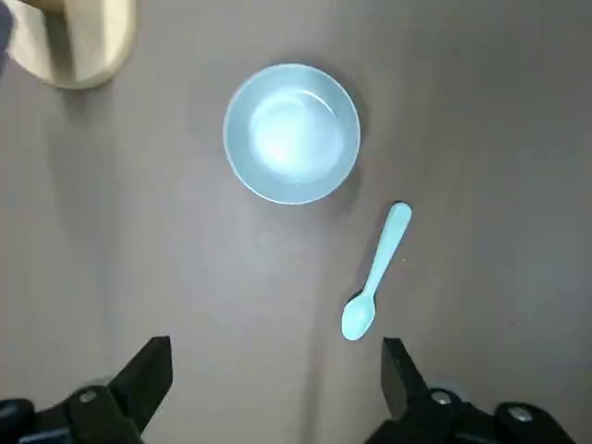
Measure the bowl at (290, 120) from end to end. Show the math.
Physical size: about 12.2 cm
Edges: (291, 64), (291, 203)
Size in the image = 203 - 64 = 139 px
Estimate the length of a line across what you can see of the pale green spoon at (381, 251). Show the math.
Physical size: about 16.3 cm
Edges: (349, 339), (399, 202)
Size in the image = sqrt((399 - 349)^2 + (339 - 202)^2) = 146 px
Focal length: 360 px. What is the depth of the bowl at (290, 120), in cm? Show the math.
Distance from the camera = focal length * physical size / size in the image = 360 * 12.2 / 139 = 31.6 cm
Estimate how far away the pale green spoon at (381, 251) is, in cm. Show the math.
Distance from the camera = focal length * physical size / size in the image = 360 * 16.3 / 146 = 40.2 cm
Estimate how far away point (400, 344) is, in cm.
13.0
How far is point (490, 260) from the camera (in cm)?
37.1
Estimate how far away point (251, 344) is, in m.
0.424
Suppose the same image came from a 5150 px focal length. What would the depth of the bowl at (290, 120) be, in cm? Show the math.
Distance from the camera = focal length * physical size / size in the image = 5150 * 12.2 / 139 = 452.0 cm
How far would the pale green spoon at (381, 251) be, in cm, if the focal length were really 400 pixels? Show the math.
Distance from the camera = focal length * physical size / size in the image = 400 * 16.3 / 146 = 44.7 cm
